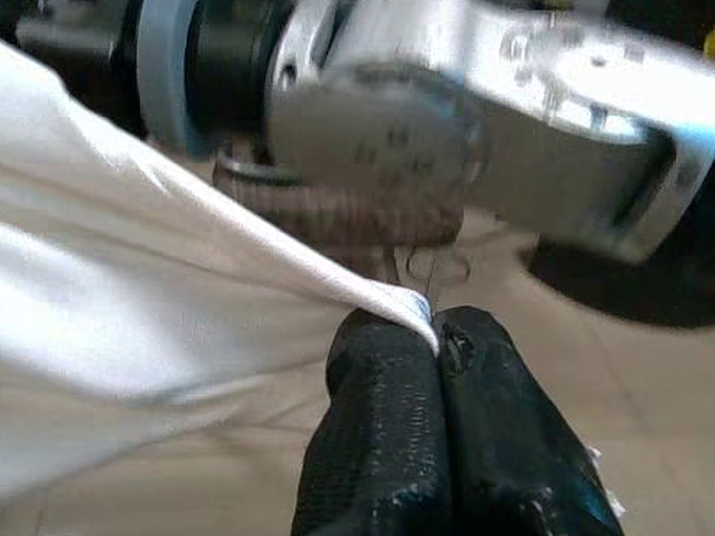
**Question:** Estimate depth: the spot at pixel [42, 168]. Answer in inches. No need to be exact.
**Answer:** 4

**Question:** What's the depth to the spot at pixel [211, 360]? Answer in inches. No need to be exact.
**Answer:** 4

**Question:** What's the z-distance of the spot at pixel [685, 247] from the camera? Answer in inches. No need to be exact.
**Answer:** 7

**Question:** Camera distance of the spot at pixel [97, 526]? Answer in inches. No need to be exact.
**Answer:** 34

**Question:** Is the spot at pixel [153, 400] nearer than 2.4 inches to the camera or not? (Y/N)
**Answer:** N

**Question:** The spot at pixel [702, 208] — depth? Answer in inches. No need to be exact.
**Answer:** 7

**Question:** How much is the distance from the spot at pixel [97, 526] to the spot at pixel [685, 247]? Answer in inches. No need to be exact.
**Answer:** 36

